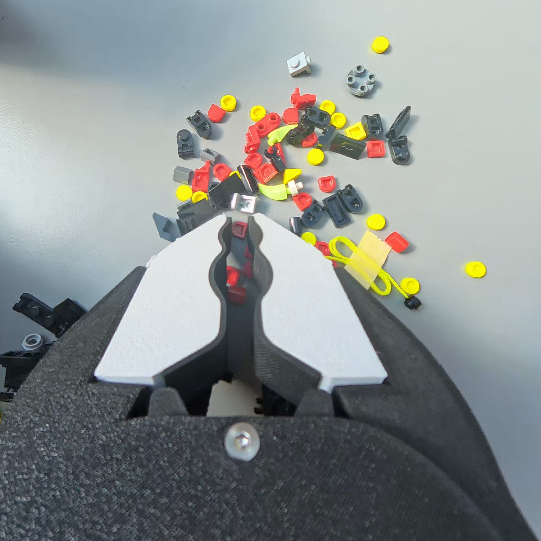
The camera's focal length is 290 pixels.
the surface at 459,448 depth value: 6.0 centimetres
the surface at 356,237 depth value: 15.2 centimetres
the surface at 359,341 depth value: 7.6 centimetres
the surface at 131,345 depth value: 6.8 centimetres
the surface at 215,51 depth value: 14.3 centimetres
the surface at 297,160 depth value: 14.8 centimetres
